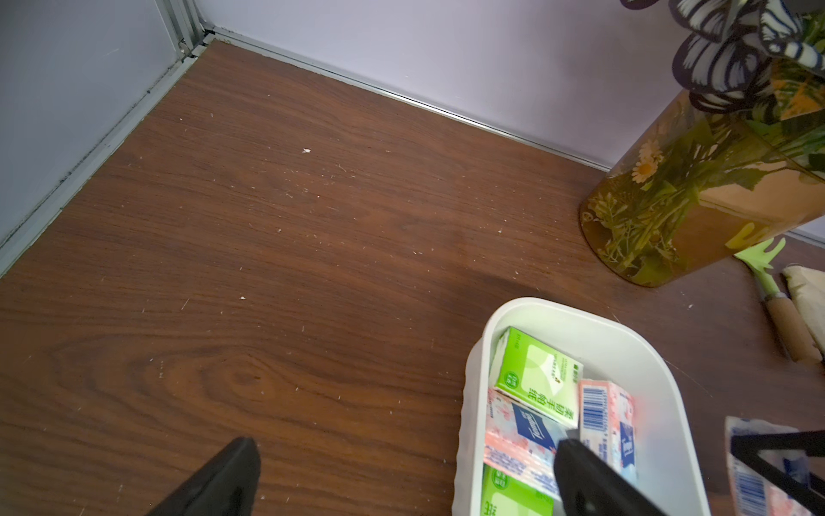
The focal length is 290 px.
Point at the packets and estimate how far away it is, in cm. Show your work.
Position in the image: (536, 371)
Edge pixels: (502, 356), (576, 396)
Span in the image = sqrt((576 - 502)^2 + (396 - 356)^2) = 84 px
True span: about 6.9 cm
Distance = focal length * true span / span in the image = 290 * 6.9 / 84 = 23.8 cm
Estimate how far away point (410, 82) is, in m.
0.42
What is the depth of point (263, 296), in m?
0.25
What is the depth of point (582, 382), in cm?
24.2
